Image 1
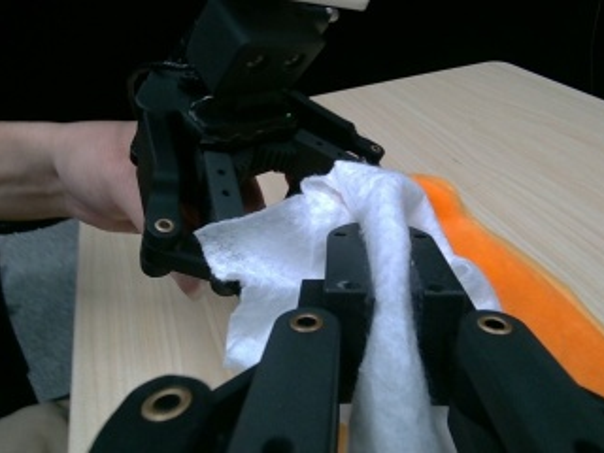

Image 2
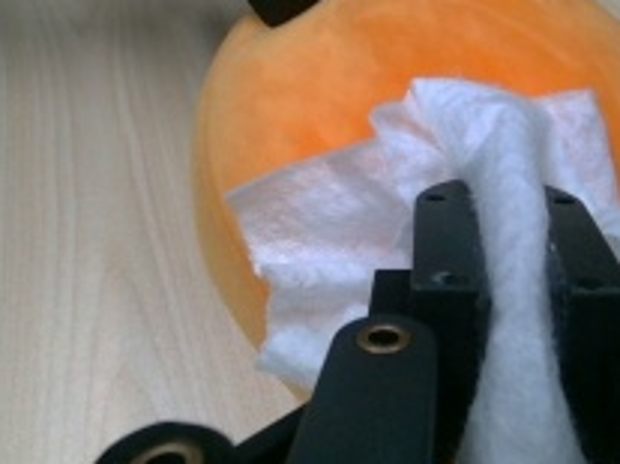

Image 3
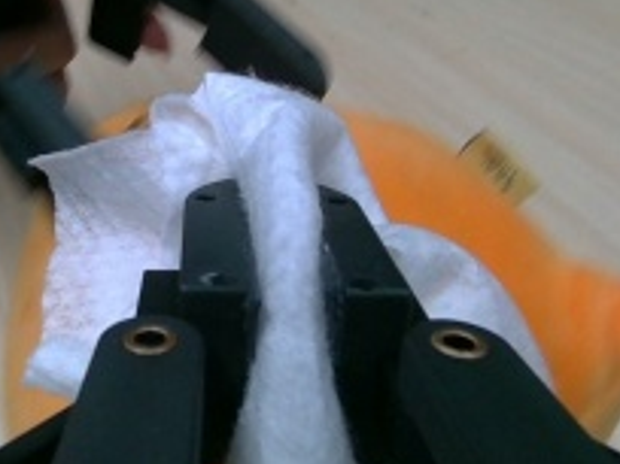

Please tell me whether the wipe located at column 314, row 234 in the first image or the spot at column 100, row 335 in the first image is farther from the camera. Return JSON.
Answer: {"result": "spot at column 100, row 335 in the first image"}
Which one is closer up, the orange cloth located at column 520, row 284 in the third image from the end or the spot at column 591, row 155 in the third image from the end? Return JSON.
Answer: {"result": "orange cloth located at column 520, row 284 in the third image from the end"}
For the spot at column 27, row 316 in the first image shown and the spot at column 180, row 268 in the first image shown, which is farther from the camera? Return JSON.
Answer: {"result": "spot at column 27, row 316 in the first image shown"}
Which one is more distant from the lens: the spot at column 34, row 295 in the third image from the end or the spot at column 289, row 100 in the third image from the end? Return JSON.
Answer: {"result": "spot at column 34, row 295 in the third image from the end"}
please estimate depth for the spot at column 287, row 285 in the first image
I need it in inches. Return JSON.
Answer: {"result_in": 4.1}
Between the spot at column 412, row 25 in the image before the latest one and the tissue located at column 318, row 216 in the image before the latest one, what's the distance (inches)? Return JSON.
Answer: {"result_in": 2.3}
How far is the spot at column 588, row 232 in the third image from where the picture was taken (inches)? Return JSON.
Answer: {"result_in": 10.3}
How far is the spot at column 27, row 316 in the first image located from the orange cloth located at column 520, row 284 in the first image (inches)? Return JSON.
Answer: {"result_in": 50.8}
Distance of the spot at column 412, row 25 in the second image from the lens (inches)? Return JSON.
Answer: {"result_in": 5.5}
